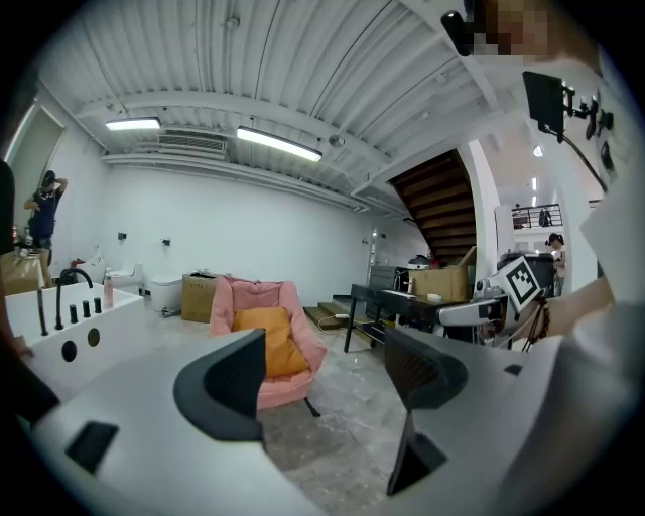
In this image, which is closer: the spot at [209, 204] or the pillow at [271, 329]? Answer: The pillow at [271, 329].
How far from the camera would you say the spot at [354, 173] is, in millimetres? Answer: 2714 millimetres.
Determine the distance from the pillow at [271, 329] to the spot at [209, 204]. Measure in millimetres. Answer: 2817 millimetres.
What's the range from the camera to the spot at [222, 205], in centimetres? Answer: 249.3 centimetres.
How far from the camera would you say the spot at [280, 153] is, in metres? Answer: 2.313 metres.
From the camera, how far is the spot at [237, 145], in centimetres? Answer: 204.6 centimetres.
